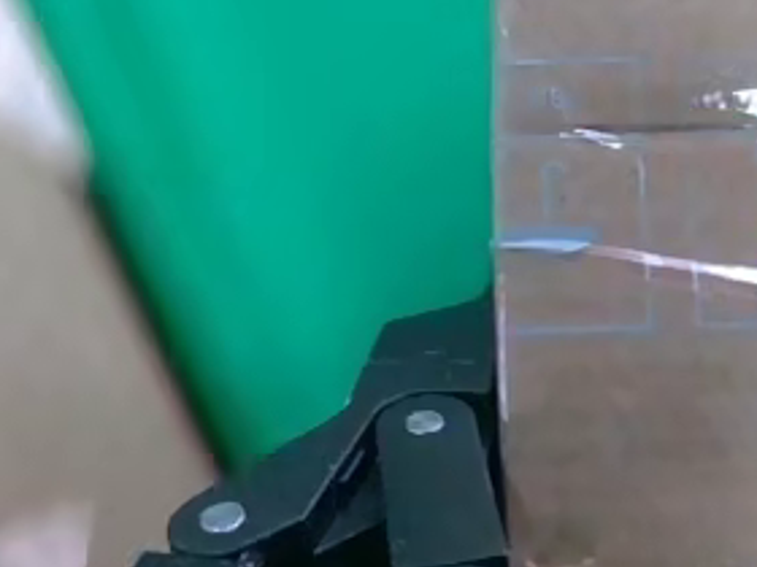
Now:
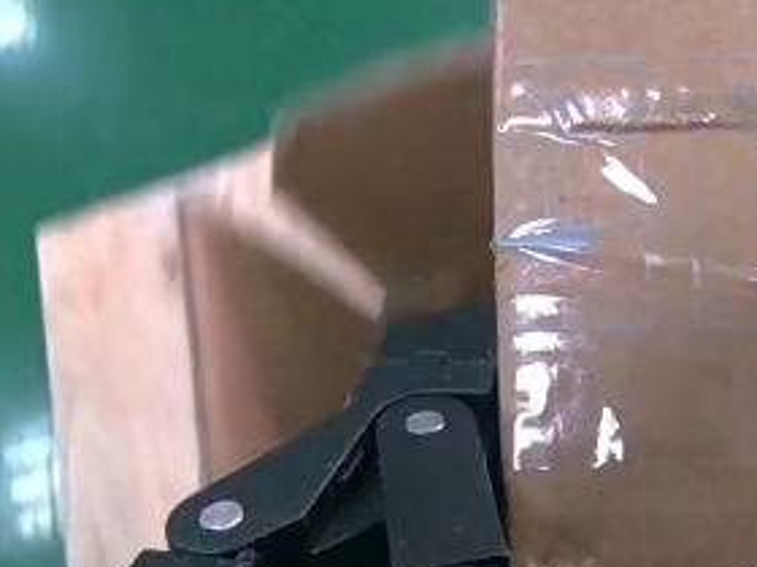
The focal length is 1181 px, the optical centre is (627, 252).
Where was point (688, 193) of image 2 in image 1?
moved
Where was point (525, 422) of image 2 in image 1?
moved
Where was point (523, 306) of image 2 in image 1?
moved
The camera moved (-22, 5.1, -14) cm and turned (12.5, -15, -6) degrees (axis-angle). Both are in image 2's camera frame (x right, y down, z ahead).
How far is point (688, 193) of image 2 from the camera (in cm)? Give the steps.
Match in image 1: it moved, so can't triangulate
Depth ~ 13.0 cm
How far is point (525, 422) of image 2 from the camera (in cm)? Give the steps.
Match in image 1: it moved, so can't triangulate
Depth ~ 12.7 cm
